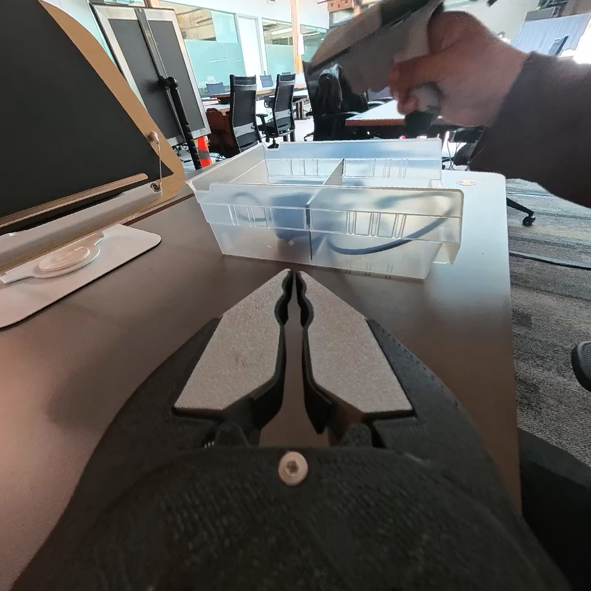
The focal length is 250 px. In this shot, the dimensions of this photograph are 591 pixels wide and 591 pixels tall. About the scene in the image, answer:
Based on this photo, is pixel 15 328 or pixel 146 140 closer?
pixel 15 328

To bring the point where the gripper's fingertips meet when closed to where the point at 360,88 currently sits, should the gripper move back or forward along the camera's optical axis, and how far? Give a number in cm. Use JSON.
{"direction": "forward", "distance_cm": 10.4}

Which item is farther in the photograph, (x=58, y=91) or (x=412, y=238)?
(x=58, y=91)

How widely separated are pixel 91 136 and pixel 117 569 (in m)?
0.39

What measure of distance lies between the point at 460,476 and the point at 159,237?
453mm

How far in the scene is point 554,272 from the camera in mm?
1400

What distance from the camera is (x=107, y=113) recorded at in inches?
11.68

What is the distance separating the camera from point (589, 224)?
1747 mm

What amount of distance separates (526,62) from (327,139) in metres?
2.02

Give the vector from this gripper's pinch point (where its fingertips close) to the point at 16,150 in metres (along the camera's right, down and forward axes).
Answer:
(-0.264, -0.122, 0.083)

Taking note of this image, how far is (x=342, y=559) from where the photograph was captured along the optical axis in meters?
0.04

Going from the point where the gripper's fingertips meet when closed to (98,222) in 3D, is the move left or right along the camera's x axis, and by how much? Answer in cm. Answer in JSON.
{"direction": "left", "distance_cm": 21.8}

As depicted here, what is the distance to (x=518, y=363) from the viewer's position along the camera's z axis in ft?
3.30

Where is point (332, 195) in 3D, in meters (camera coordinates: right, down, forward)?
(0.036, -0.097, 0.241)

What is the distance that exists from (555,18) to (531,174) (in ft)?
20.71

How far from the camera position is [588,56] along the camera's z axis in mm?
3519

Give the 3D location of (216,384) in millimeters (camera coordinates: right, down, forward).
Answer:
(-22, 25, 71)

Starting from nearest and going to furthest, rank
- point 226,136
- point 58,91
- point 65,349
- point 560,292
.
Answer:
point 65,349
point 58,91
point 560,292
point 226,136

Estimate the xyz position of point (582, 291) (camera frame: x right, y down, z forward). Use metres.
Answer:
(1.473, -0.021, 1.274)

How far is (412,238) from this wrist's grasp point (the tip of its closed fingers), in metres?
0.16

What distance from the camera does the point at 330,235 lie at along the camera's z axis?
275 millimetres

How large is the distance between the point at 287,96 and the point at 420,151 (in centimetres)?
387.7

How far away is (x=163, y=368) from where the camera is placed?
75mm

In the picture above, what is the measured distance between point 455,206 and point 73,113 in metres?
0.41

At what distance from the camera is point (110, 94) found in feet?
0.99

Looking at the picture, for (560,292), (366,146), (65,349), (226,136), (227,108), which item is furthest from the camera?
(227,108)

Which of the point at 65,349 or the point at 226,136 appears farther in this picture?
the point at 226,136
